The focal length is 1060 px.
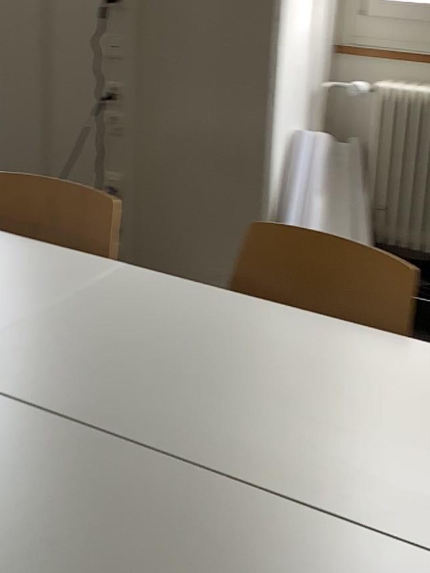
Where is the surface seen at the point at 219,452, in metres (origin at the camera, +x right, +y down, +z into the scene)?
(0.01, 0.25, 1.62)

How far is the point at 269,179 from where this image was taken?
3.72 m

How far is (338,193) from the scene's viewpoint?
3888 mm

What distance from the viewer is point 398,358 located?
6.35ft

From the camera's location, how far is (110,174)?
3.89 metres

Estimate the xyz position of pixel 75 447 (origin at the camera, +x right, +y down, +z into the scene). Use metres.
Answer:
(-0.21, 0.24, 1.61)

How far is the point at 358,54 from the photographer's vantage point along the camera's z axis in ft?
12.8

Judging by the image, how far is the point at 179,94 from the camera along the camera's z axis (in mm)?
3711

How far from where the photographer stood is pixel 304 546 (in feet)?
4.67

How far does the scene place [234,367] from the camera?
6.17 ft

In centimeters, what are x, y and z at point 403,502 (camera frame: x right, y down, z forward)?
(26, 30, 152)

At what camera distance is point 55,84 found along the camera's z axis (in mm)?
3932
